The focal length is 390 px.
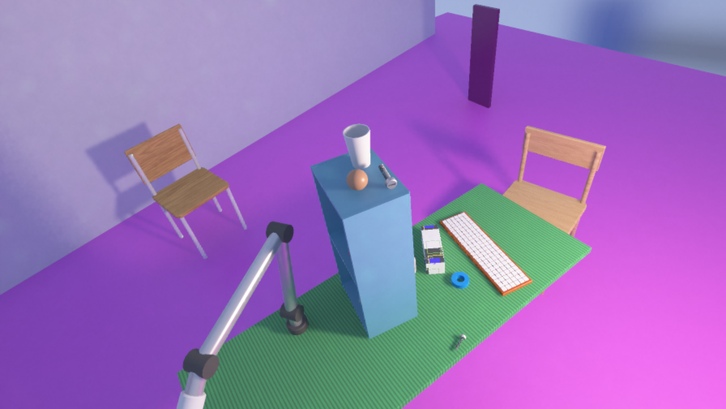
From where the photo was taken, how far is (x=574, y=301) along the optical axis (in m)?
2.332

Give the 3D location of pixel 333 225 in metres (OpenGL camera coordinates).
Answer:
(-0.101, -0.070, -1.330)

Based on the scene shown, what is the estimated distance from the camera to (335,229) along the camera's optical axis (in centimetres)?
134.4

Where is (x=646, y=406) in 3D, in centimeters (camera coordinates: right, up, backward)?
(135.8, -96.6, -187.5)

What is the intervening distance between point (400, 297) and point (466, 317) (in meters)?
0.268

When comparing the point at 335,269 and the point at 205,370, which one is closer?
the point at 205,370

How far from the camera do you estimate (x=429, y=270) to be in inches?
59.51

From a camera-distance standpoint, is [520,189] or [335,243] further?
[520,189]

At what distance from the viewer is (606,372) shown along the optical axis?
6.604 feet

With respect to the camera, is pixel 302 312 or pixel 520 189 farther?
pixel 520 189

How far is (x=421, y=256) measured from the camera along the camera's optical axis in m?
1.600

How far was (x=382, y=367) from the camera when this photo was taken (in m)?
1.274

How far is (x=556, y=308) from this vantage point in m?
2.312

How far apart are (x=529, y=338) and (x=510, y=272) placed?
3.155ft

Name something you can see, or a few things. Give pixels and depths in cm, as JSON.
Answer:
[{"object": "ball", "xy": [356, 179], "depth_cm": 101.5}, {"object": "cup", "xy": [358, 144], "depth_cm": 106.1}, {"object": "bolt", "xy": [389, 180], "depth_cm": 102.2}]

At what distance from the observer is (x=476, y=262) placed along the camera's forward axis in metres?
1.522

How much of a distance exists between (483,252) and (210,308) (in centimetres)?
192.5

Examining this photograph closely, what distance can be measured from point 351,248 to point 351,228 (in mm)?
72
